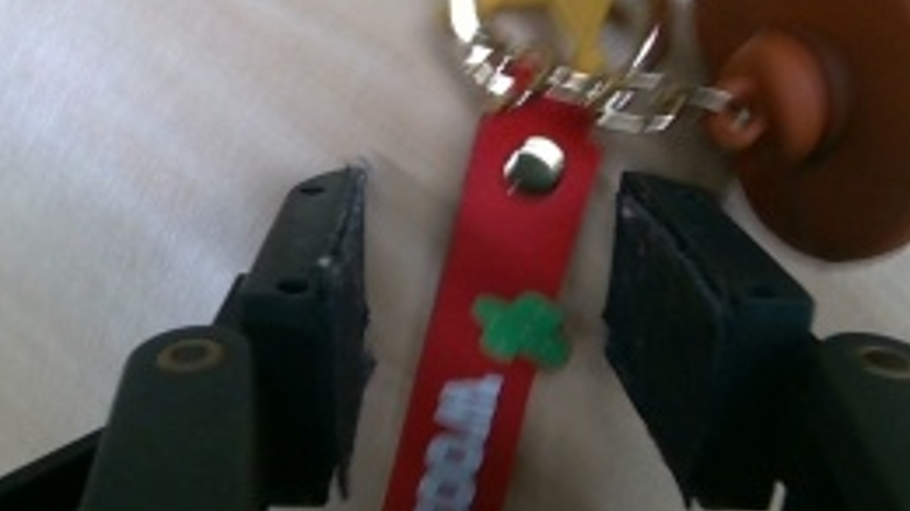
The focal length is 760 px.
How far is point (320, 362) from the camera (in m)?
0.07
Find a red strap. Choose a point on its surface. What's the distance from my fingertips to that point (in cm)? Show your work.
Where the fingertips would meet: pixel (485, 250), depth: about 11.2 cm
Red strap: pixel (516, 229), depth: about 10.9 cm
Ahead = object depth - fingertip depth = 10.9 - 11.2 = -0.3 cm
Right of the fingertips: about 0.4 cm
Down from the fingertips: about -0.3 cm
Distance = sqrt(ahead^2 + right^2 + down^2) = sqrt((-0.3)^2 + 0.4^2 + (-0.3)^2) = 0.6 cm
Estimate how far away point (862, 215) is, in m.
0.09
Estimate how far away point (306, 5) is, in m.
0.11
